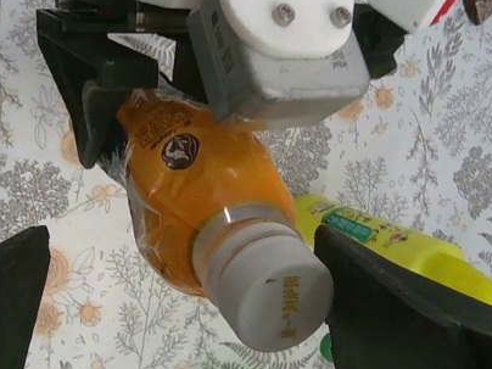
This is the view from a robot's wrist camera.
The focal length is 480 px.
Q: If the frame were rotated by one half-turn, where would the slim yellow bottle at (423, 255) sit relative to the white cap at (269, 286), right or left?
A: left
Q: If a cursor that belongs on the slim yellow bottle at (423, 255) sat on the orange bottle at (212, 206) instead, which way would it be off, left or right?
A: left
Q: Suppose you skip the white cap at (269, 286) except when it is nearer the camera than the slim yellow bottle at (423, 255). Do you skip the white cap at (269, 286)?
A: no
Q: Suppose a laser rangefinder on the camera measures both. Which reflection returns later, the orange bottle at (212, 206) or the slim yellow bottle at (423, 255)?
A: the slim yellow bottle
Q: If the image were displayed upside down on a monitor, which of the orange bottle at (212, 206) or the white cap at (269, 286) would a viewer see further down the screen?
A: the orange bottle
